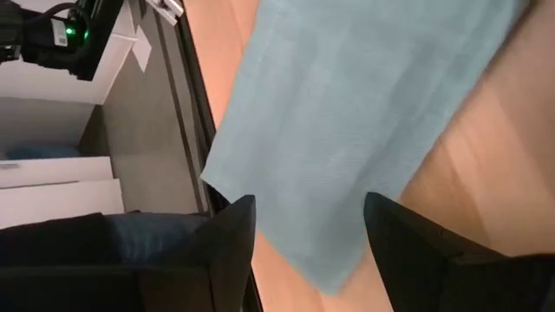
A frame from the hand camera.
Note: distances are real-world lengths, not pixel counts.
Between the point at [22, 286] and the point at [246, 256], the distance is six centimetres.
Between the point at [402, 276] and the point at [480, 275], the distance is three centimetres.
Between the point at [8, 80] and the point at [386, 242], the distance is two hundred forty-six centimetres.
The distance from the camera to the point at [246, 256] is nine centimetres.
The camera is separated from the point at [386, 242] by eight centimetres.
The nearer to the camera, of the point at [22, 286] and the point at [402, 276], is the point at [22, 286].
